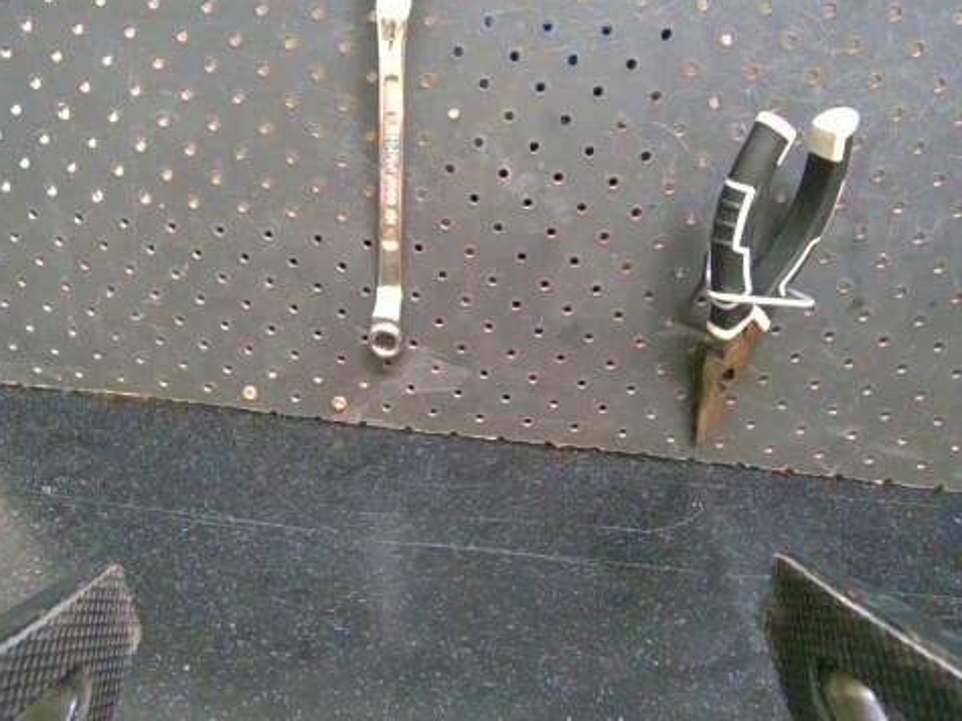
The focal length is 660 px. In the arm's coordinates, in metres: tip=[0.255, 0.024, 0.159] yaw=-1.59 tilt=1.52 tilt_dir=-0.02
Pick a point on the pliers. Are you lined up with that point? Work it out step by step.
Pliers: pixel (756, 254)
Spot straight below the gripper: below the picture
Gap right in the picture ≈ 0.134 m
Gap up in the picture ≈ 0.226 m
Picture right, in the arm's axes = (cos(yaw), sin(yaw)) = (cos(-1.59), sin(-1.59)) = (-0.019, -1.000)
Picture up, in the arm's axes = (-sin(yaw), cos(yaw)) = (1.000, -0.019)
Move = gap right × picture right + gap up × picture up = 0.134 × (-0.019, -1.000) + 0.226 × (1.000, -0.019) = (0.223, -0.138) m
Target = tip + move = (0.255, 0.024) + (0.223, -0.138) = (0.478, -0.114) m
Distance to move = √(0.223² + (-0.138)²) = 0.262 m
Lined up (within 0.02 m)? 0.262 ≥ 0.02, so no
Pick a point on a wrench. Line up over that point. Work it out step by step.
Wrench: pixel (381, 308)
Spot straight below the gripper: below the picture
Gap right in the picture ≈ -0.039 m
Gap up in the picture ≈ 0.238 m
Picture right, in the arm's axes = (cos(yaw), sin(yaw)) = (cos(-1.59), sin(-1.59)) = (-0.019, -1.000)
Picture up, in the arm's axes = (-sin(yaw), cos(yaw)) = (1.000, -0.019)
Move = gap right × picture right + gap up × picture up = -0.039 × (-0.019, -1.000) + 0.238 × (1.000, -0.019) = (0.239, 0.034) m
Target = tip + move = (0.255, 0.024) + (0.239, 0.034) = (0.494, 0.058) m
Distance to move = √(0.239² + 0.034²) = 0.241 m
Already lined up (within 0.02 m)? 0.241 ≥ 0.02, so no
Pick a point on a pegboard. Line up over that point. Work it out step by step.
Pegboard: pixel (120, 134)
Spot straight below the gripper: below the picture
Gap right in the picture ≈ -0.177 m
Gap up in the picture ≈ 0.264 m
Picture right, in the arm's axes = (cos(yaw), sin(yaw)) = (cos(-1.59), sin(-1.59)) = (-0.019, -1.000)
Picture up, in the arm's axes = (-sin(yaw), cos(yaw)) = (1.000, -0.019)
Move = gap right × picture right + gap up × picture up = -0.177 × (-0.019, -1.000) + 0.264 × (1.000, -0.019) = (0.267, 0.172) m
Target = tip + move = (0.255, 0.024) + (0.267, 0.172) = (0.522, 0.196) m
Distance to move = √(0.267² + 0.172²) = 0.318 m
Already lined up (within 0.02 m)? 0.318 ≥ 0.02, so no
